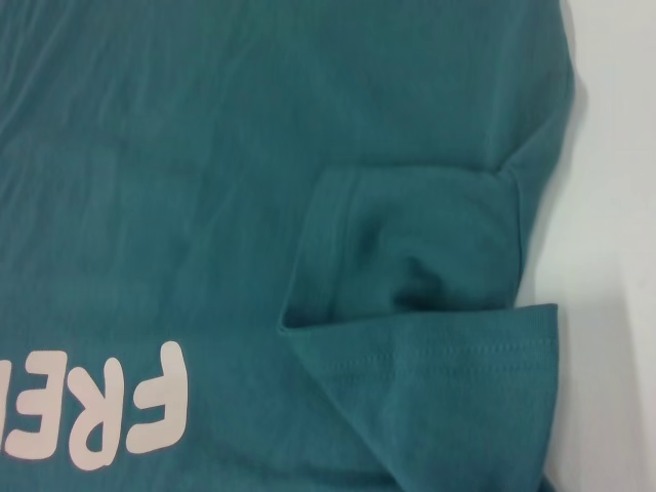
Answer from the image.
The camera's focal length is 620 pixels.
Please compute the straight-line distance between point (258, 385) and point (64, 438). Use centimeters. No need to be exact. -> My estimate is 11 centimeters.
Checking: how far is point (342, 412) from my camera right now in centimeters? No need to be exact. -> Looks like 24 centimeters.
Not the pixel distance, the real one: how far is point (267, 260) from point (289, 175) in centimeters? No need to be exact. -> The distance is about 4 centimeters.
what is distance of point (64, 438) to the camera
Use centimeters. No need to be exact. -> Its depth is about 31 centimeters.
What's the z-distance of point (287, 160) from the camera in centimeters? No need to be exact. -> About 30 centimeters from the camera.
